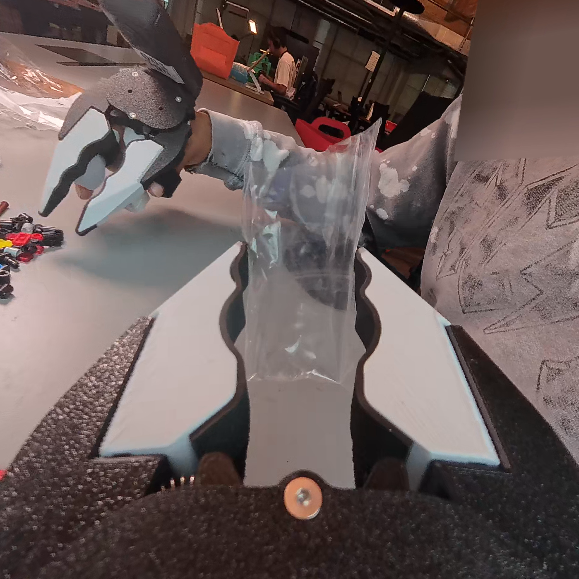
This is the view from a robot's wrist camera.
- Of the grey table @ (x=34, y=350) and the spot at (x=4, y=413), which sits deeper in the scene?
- The grey table @ (x=34, y=350)
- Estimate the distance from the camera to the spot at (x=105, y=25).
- 367.1 cm
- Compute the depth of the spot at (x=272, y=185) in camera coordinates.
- 12.4 cm
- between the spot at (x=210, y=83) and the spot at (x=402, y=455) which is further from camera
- The spot at (x=210, y=83)
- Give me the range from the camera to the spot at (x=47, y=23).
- 301.5 cm
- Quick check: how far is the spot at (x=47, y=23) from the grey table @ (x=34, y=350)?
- 420.5 cm
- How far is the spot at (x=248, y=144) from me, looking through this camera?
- 37.7 cm
